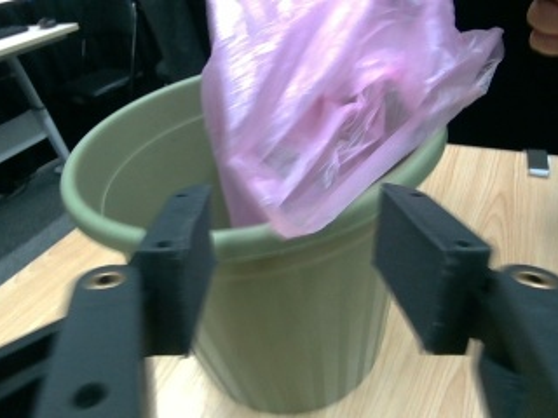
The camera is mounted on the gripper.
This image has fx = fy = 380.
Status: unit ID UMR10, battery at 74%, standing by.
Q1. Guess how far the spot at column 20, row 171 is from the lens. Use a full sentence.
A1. The camera sees the spot at column 20, row 171 at a depth of 2020 millimetres.

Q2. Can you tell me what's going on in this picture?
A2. A crinkled pink plastic bag is at the opening of a green bin on a wooden surface, with dark gripper jaws on either side.

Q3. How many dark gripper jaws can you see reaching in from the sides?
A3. Two

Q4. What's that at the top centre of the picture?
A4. A pink plastic bag

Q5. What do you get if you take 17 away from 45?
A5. Taking 17 away from 45 leaves 28.

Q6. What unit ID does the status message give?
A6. UMR10

